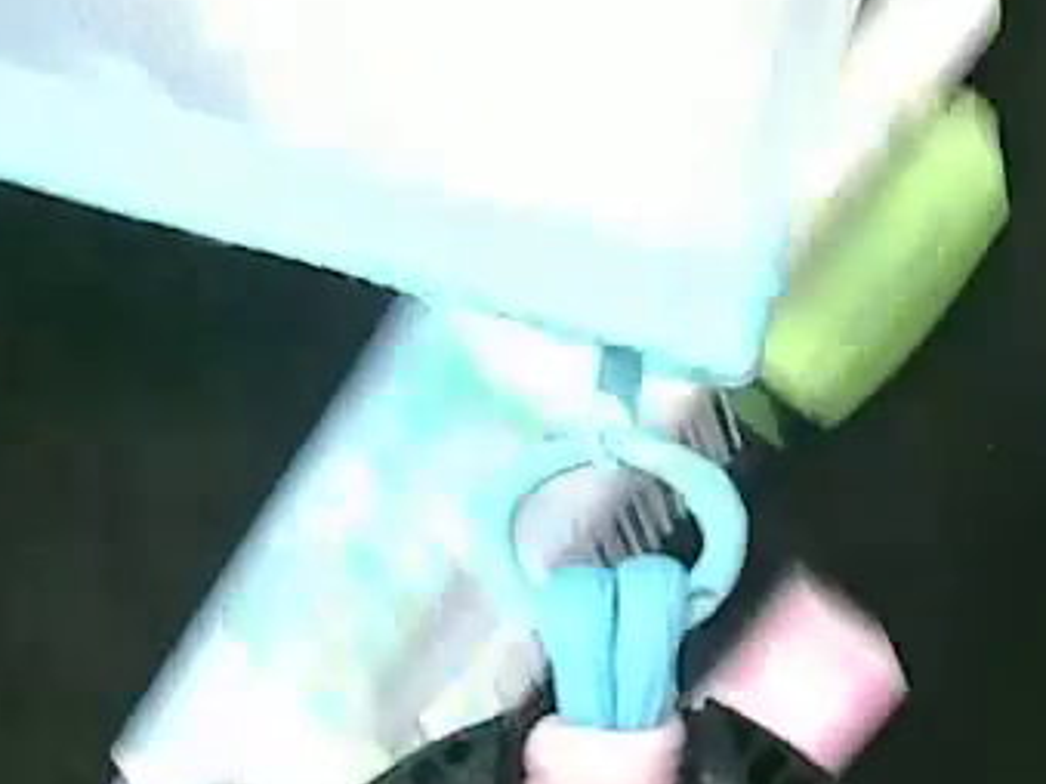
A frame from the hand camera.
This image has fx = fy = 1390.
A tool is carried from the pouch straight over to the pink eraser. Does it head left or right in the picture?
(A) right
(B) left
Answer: (A) right
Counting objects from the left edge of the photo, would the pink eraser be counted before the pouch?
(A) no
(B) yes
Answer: (A) no
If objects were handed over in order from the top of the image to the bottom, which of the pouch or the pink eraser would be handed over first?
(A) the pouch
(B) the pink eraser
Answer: (A) the pouch
